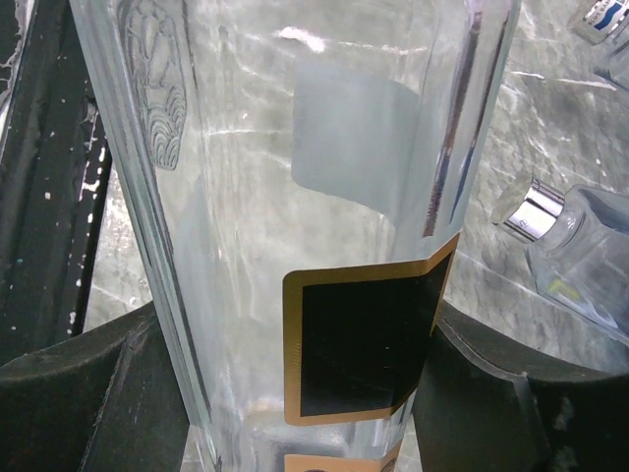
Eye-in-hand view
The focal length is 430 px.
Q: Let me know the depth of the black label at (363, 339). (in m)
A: 0.084 meters
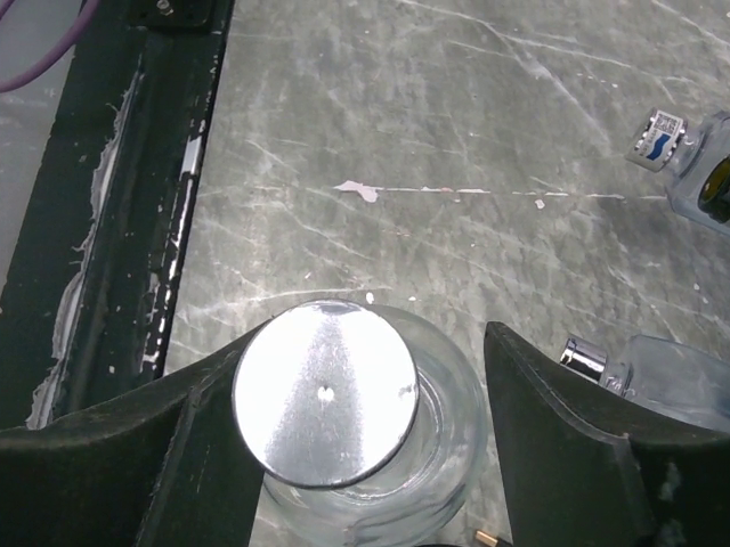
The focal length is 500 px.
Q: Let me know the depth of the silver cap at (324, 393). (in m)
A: 0.083 meters
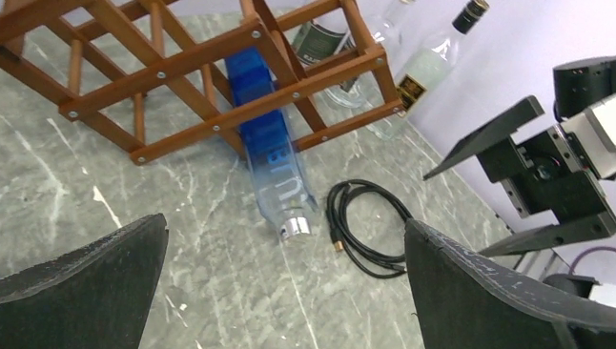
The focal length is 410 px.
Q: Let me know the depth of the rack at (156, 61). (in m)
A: 0.406 meters
